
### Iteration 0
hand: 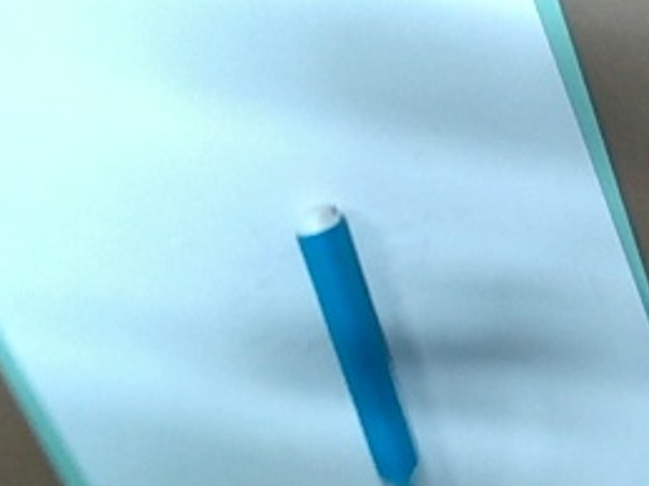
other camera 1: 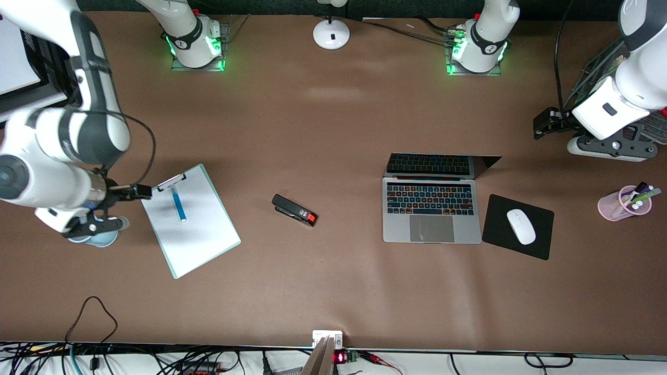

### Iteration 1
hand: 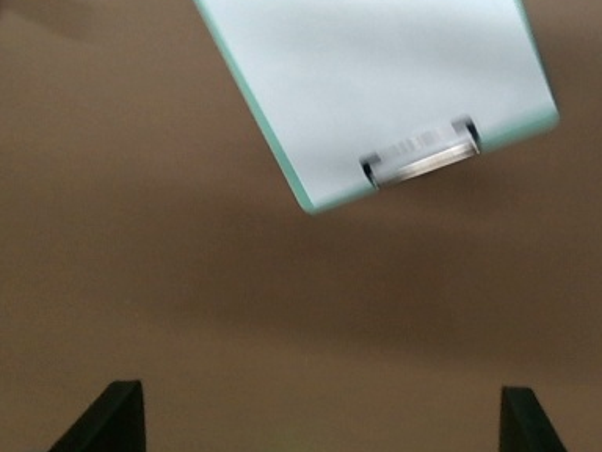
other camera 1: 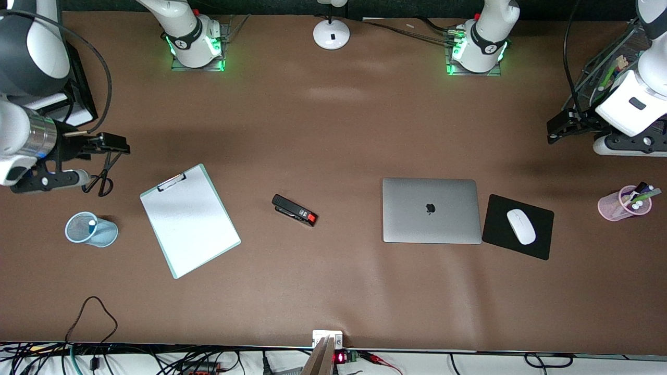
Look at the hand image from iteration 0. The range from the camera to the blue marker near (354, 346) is 12.9 inches.
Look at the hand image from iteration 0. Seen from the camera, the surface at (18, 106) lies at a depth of 13.2 inches.
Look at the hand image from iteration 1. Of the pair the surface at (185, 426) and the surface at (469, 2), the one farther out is the surface at (185, 426).
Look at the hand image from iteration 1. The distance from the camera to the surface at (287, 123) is 19.3 inches.
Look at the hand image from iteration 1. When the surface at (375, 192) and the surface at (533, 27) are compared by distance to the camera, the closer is the surface at (533, 27).
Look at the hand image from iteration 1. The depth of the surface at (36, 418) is 27.2 inches.
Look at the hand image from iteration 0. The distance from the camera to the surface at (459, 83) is 12.2 inches.
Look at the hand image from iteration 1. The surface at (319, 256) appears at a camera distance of 21.3 inches.
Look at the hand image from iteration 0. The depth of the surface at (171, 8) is 12.5 inches.
